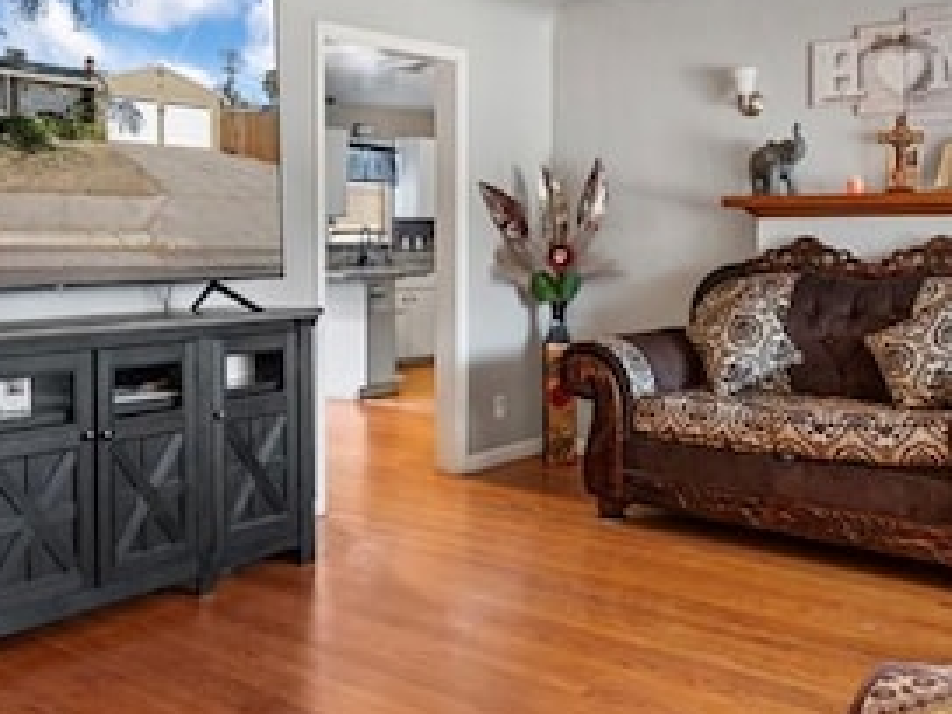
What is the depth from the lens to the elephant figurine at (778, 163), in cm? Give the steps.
Edges: (792, 125), (792, 192)
Physical size across the line of sight ≈ 30.5 cm
Size in pixels = 192 − 125 = 67 px
Focal length ≈ 1070 px
Distance from the camera = focal length × physical size / size in pixels = 1070 × 30.5 / 67 = 487.1 cm
